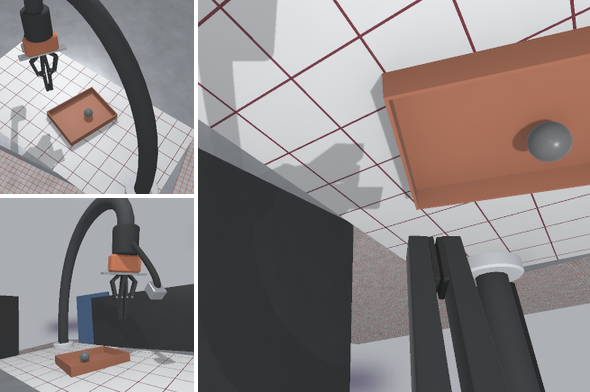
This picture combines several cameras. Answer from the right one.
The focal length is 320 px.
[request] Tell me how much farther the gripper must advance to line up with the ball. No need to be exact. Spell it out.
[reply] ten centimetres
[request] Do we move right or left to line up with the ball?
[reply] right
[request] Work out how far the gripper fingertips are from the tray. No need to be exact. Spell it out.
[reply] fourteen centimetres
